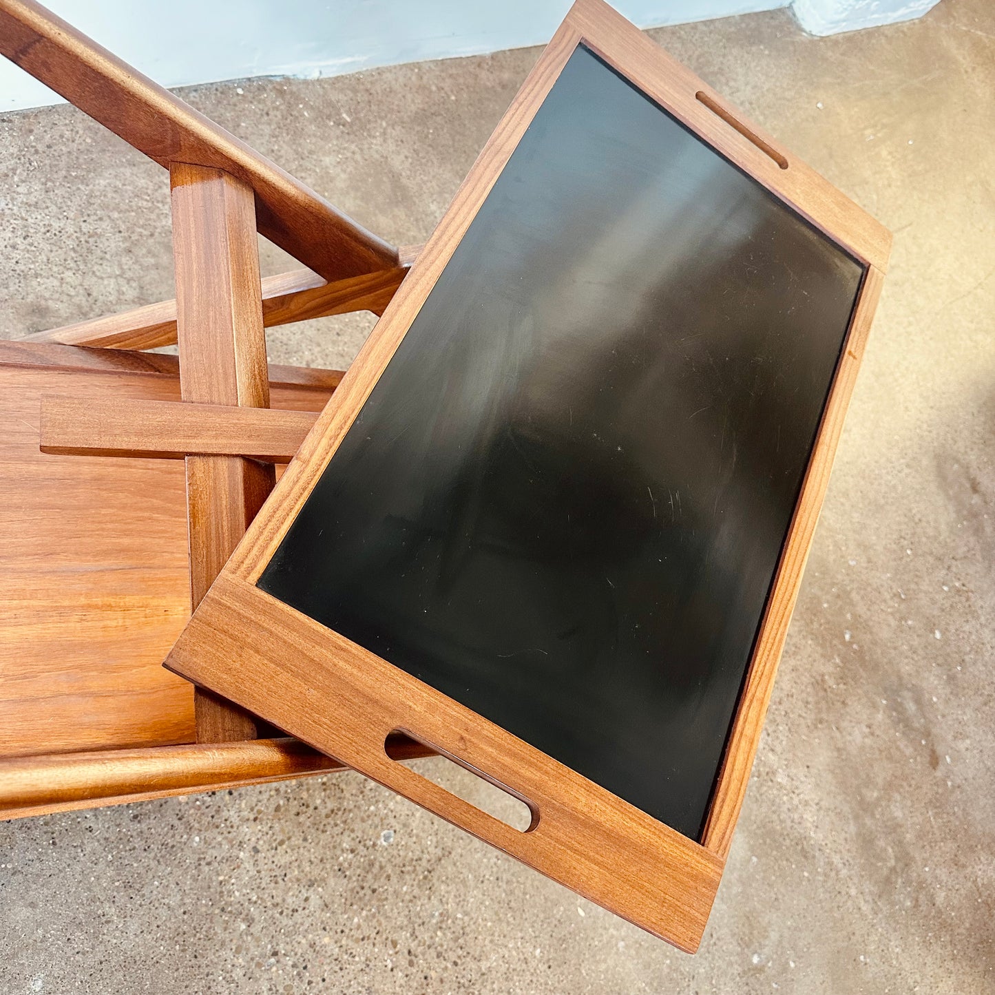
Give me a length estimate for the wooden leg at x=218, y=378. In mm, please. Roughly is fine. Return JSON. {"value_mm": 485}
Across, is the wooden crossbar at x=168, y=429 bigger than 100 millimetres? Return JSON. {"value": false}
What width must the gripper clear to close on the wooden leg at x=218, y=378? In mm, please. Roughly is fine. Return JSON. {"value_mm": 71}
